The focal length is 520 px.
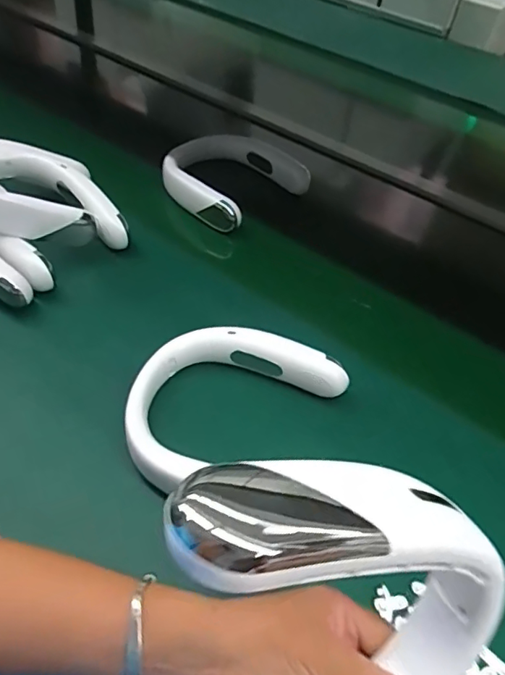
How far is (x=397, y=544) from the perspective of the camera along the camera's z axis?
0.710ft

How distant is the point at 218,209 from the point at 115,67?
5.566 feet

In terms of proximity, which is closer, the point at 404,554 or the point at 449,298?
the point at 404,554

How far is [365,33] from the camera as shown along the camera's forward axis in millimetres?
1753

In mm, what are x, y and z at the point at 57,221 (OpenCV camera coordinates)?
(-238, -142, 630)

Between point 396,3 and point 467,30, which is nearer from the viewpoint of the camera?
point 467,30

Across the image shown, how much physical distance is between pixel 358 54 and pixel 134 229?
1.490m

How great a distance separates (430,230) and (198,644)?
4.887 ft

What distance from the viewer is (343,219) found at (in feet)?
5.214

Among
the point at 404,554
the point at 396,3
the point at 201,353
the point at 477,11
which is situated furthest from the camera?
the point at 396,3

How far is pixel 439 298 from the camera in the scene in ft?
5.515

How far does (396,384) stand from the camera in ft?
2.066

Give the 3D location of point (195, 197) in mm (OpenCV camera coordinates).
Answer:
(-83, -205, 752)

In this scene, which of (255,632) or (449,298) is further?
(449,298)

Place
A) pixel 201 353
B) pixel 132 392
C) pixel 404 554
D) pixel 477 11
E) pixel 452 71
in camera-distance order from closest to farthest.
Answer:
pixel 404 554
pixel 132 392
pixel 201 353
pixel 477 11
pixel 452 71

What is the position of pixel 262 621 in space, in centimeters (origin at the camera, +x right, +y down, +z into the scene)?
(0.6, 16.7, 32.2)

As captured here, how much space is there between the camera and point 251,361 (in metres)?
0.572

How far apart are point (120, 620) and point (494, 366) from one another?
485 millimetres

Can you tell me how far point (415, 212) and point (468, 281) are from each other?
28.1 cm

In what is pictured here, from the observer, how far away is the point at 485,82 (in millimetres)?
2007

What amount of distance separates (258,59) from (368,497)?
5.538 ft

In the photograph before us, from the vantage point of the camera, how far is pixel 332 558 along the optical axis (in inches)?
7.97

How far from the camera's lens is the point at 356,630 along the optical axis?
338mm
